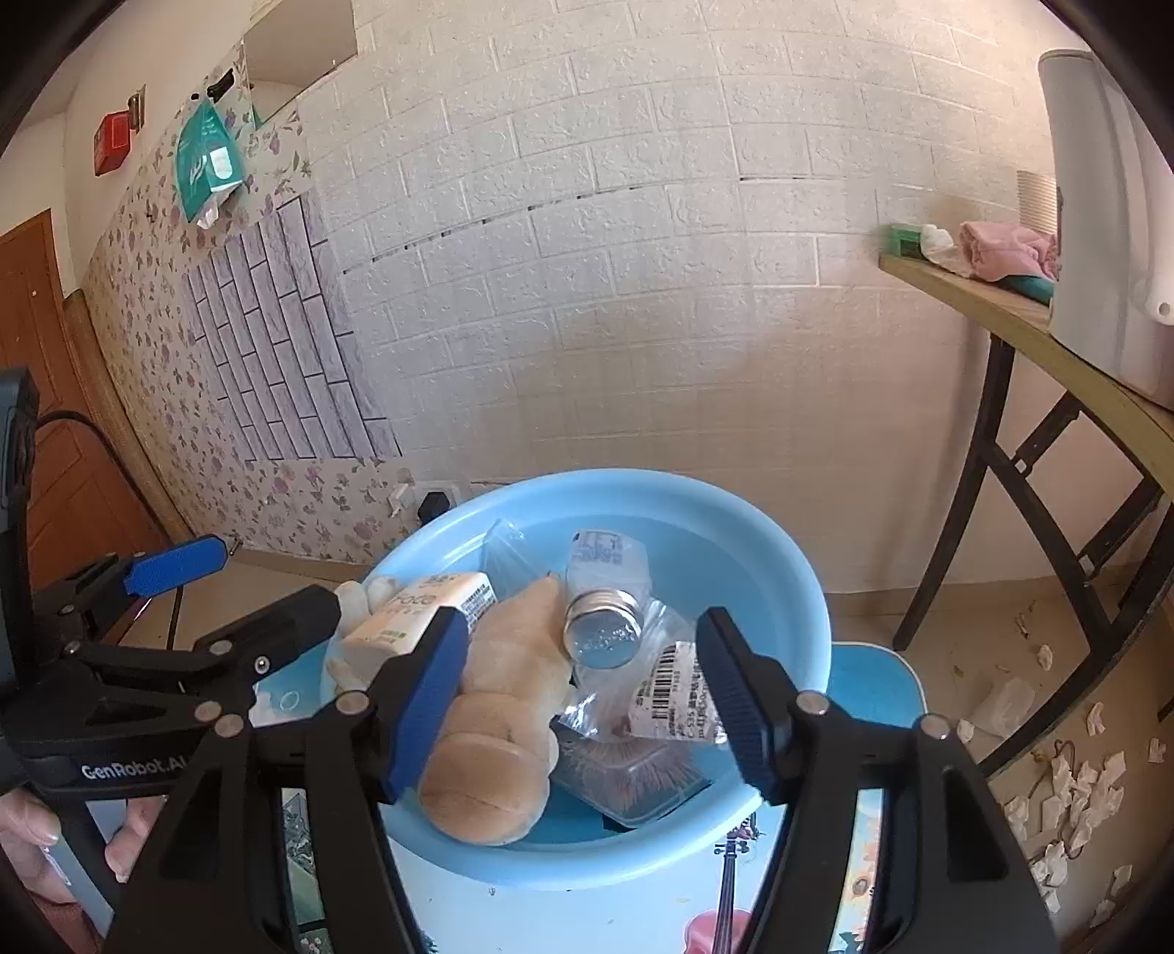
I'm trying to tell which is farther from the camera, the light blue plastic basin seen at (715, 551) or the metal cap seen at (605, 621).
I think the light blue plastic basin.
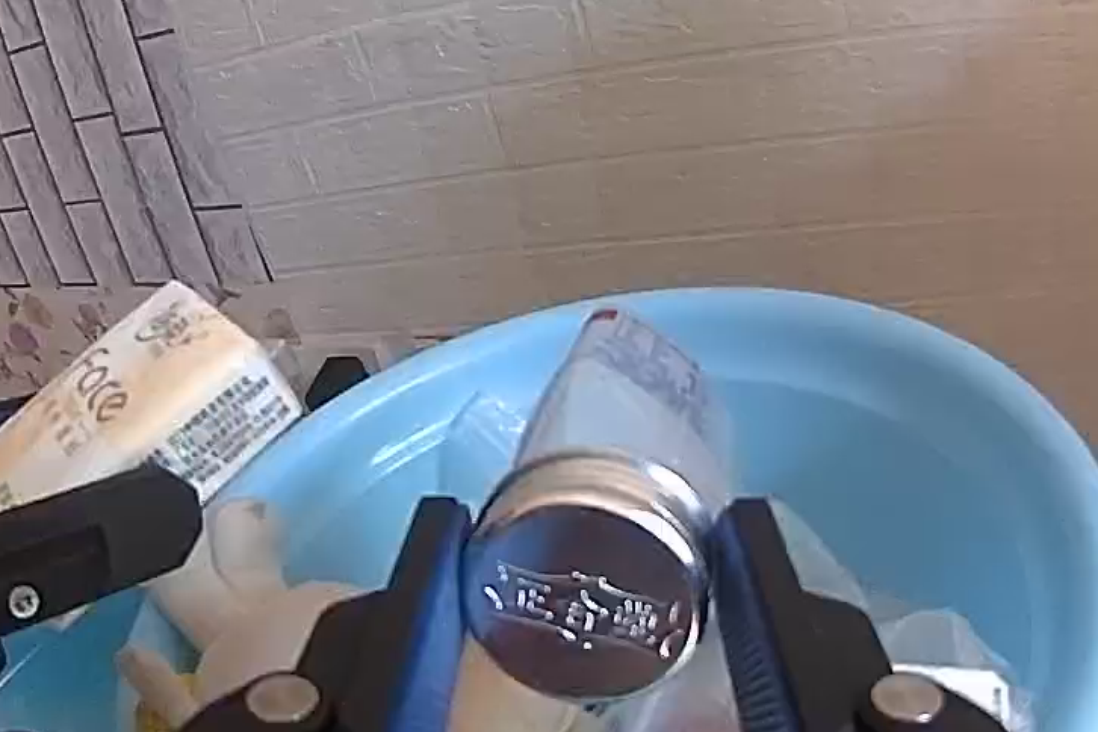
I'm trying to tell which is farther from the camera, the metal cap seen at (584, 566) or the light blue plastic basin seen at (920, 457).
I think the light blue plastic basin.
